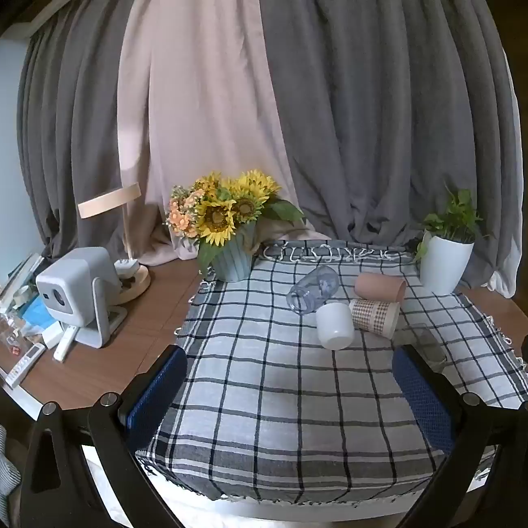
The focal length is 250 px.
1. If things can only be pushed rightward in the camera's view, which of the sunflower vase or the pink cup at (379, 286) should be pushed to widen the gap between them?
the pink cup
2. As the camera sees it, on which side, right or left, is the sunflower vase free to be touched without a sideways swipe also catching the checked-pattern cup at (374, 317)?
left
